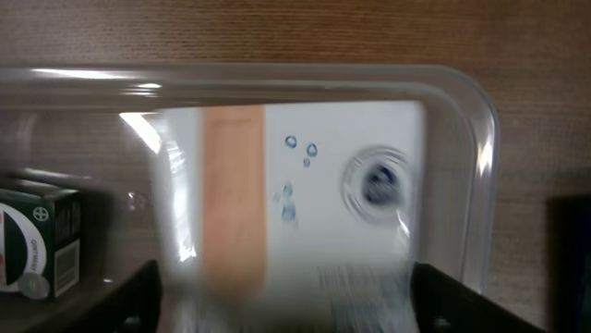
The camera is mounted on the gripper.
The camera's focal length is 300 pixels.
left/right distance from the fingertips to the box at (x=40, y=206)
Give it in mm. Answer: 139mm to the left to line up with the box at (x=40, y=206).
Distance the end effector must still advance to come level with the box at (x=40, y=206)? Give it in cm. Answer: Looks like 6.6cm.
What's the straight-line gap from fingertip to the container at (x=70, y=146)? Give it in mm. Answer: The container at (x=70, y=146) is 175mm away.
